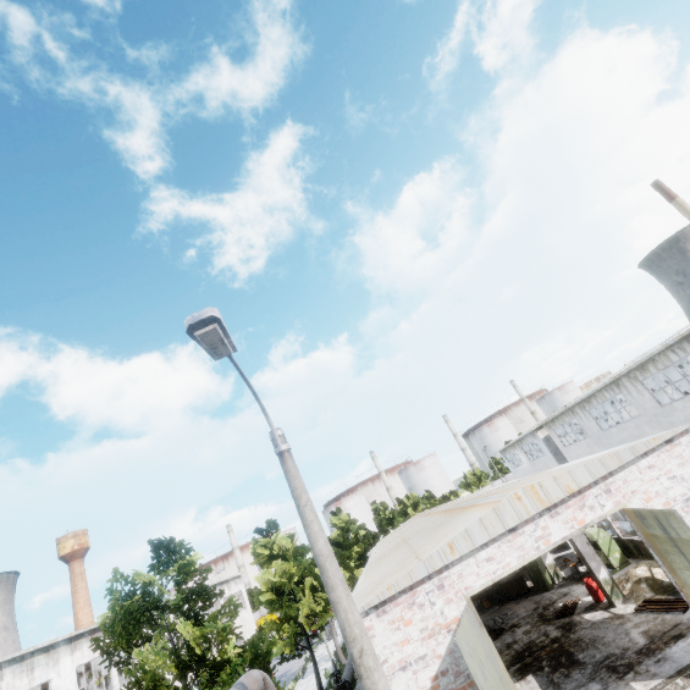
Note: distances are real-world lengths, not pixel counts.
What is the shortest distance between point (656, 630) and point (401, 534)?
22.0 metres

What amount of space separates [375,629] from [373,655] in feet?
22.3

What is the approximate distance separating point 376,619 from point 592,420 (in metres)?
30.8

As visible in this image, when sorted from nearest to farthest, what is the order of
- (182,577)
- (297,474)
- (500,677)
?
(297,474)
(500,677)
(182,577)

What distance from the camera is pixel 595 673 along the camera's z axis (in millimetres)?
12061

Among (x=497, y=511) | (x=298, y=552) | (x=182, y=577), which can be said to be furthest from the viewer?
(x=298, y=552)

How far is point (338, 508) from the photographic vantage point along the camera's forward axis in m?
59.7

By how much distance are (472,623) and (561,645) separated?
7.75 m

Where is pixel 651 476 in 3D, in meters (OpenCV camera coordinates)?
(9.72, 4.19, 12.04)

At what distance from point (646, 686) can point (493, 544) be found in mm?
5079

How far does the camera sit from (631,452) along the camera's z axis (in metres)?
12.2

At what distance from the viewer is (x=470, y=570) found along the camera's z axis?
1156 centimetres

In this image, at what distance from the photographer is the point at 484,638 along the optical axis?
34.2 feet

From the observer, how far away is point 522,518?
11.8 metres

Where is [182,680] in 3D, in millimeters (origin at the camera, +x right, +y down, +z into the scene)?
(-4238, 8849, 10482)

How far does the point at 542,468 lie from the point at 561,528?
136ft

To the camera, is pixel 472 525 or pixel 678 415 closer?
pixel 472 525

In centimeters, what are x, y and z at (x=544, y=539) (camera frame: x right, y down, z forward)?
(607, 591, 1168)

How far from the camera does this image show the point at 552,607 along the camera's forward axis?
59.8 feet

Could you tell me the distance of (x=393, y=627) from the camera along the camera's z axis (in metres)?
11.2

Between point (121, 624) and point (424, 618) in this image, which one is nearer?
point (121, 624)

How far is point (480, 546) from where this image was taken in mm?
11786

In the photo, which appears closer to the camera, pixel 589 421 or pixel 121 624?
pixel 121 624
